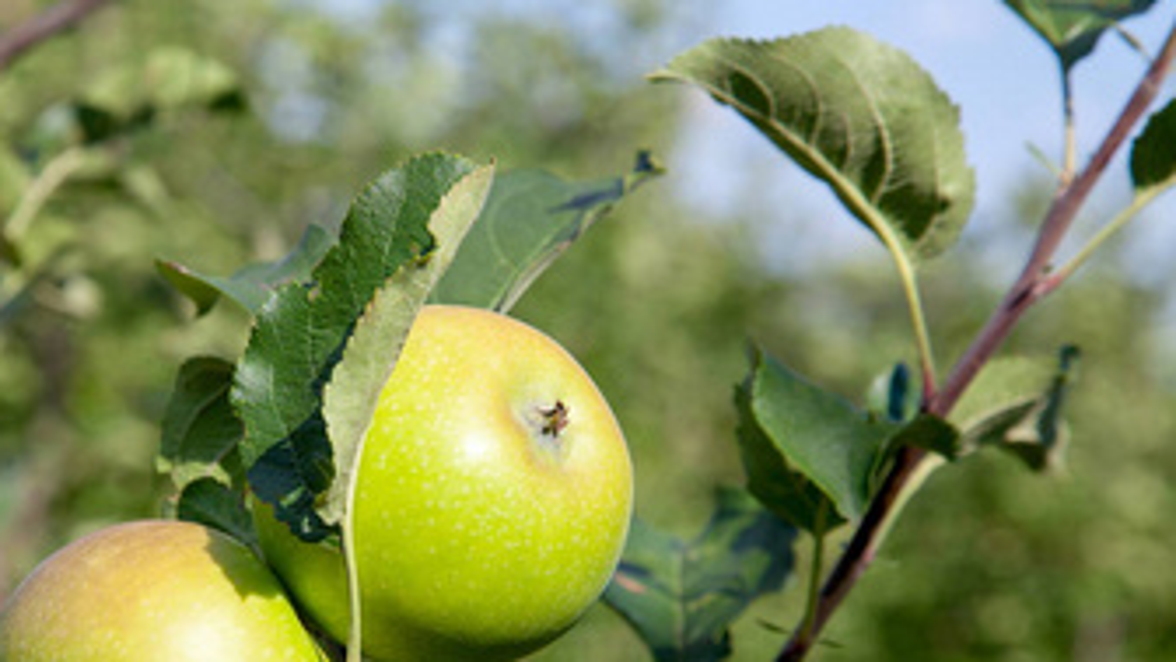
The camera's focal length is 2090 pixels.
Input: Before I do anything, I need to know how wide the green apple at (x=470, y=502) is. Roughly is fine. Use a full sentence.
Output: From the image, the width of the green apple at (x=470, y=502) is estimated at 66 mm.
